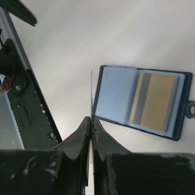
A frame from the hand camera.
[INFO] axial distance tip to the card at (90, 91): 14 cm
